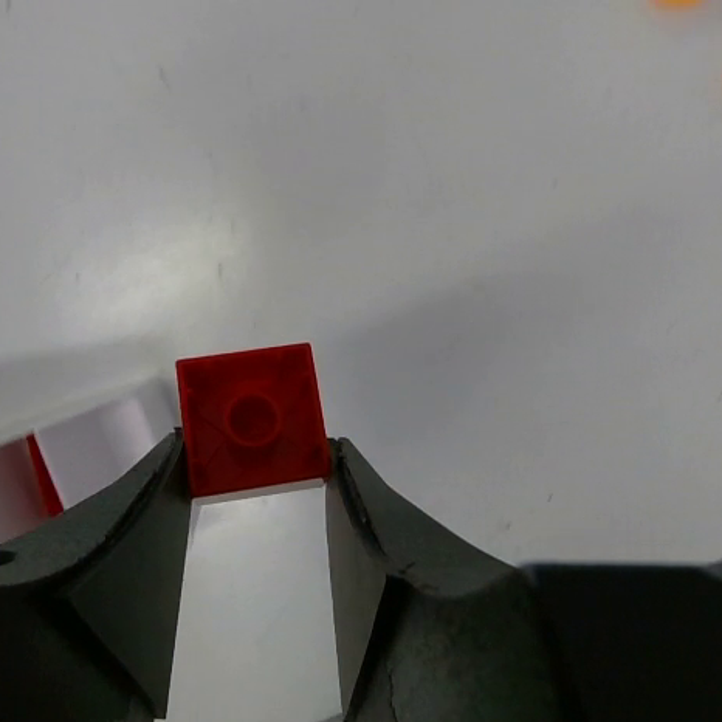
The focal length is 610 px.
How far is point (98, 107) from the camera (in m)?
0.366
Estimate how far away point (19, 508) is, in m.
0.350
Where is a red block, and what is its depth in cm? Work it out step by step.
Pixel: (251, 419)
Endpoints: (183, 429), (321, 410)
Span in the image = sqrt((321 - 183)^2 + (429 - 410)^2) = 139 px
Physical span: about 3.1 cm
Distance from the camera = focal length * physical span / span in the image = 610 * 3.1 / 139 = 13.6 cm
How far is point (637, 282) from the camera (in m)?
0.383
